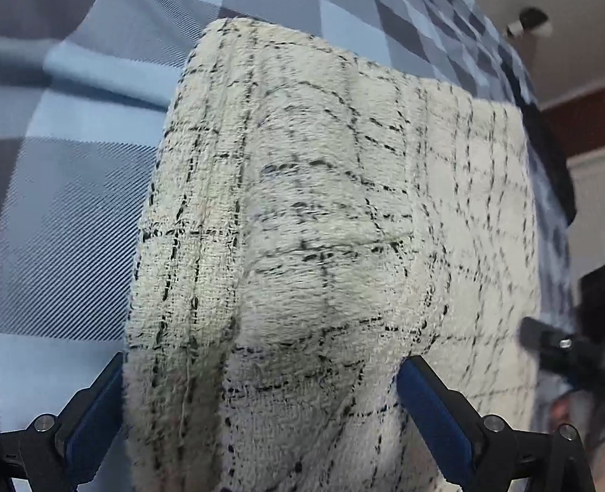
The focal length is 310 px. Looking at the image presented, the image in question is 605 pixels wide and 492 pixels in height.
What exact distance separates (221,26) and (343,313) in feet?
0.45

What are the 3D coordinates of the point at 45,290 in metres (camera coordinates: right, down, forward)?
(-0.088, 0.014, 0.079)

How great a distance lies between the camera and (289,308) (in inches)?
3.45

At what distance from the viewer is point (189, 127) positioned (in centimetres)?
10.0

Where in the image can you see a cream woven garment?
(340,219)

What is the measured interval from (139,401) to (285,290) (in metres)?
0.06

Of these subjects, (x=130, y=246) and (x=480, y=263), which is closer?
(x=130, y=246)

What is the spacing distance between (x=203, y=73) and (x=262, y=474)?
15.1 cm

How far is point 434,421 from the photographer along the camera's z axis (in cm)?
7.8

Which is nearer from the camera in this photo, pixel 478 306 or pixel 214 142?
pixel 214 142

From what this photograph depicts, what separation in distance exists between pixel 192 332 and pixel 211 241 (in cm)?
2.9

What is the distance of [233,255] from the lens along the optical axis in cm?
9.4

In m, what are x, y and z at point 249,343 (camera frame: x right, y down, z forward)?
(-0.015, 0.028, 0.085)

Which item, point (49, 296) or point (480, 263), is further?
point (480, 263)

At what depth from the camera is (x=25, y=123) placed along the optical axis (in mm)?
82

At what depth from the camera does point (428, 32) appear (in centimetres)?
34.3

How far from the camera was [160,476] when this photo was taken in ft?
0.23

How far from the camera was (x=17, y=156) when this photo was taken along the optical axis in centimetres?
7.9
